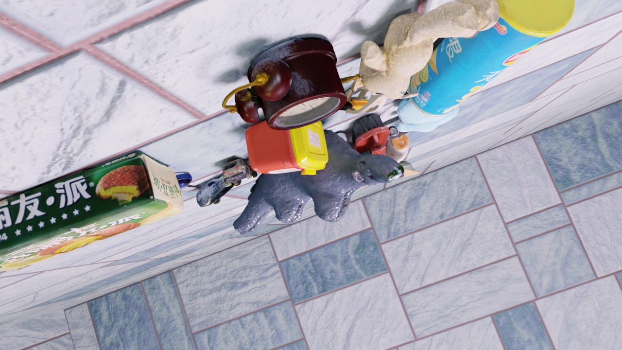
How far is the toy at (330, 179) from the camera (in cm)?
66.7
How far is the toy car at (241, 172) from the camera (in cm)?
70.5
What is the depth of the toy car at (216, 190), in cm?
77.1
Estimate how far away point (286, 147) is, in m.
0.522
